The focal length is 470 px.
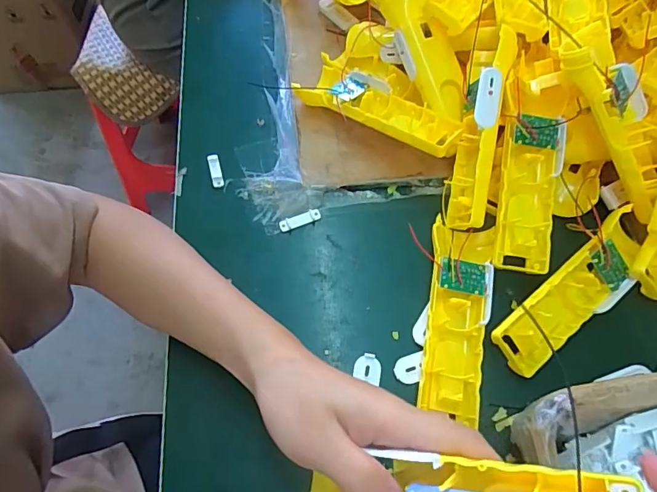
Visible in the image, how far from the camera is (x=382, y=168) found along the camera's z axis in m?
0.427

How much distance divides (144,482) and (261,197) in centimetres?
27.6

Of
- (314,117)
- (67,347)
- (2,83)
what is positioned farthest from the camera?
(2,83)

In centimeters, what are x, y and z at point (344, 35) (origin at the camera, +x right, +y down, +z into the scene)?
(1.8, -23.1, 51.1)

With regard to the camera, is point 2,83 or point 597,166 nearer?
point 597,166

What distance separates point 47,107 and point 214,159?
1350 mm

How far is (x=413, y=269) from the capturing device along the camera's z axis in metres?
0.385

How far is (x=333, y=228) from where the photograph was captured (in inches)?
16.26

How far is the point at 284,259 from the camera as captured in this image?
39.4cm

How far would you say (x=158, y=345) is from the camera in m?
1.096

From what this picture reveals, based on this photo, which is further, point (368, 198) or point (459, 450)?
point (368, 198)

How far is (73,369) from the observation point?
103.9 centimetres

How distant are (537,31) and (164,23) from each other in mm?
632

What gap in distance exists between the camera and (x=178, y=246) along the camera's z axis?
0.344 meters

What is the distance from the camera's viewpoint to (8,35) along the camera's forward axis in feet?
4.202

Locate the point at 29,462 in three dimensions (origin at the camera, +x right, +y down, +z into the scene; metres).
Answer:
(-0.198, 0.144, 0.309)

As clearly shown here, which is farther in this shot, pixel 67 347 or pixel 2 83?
pixel 2 83

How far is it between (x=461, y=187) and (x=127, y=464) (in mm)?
388

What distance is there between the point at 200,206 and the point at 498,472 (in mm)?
320

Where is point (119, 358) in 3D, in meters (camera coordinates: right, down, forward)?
(-0.480, 0.260, 1.073)

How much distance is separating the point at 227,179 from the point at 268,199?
4.4 centimetres

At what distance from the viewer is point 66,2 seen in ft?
4.260

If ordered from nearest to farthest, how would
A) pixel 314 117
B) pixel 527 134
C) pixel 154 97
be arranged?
1. pixel 527 134
2. pixel 314 117
3. pixel 154 97
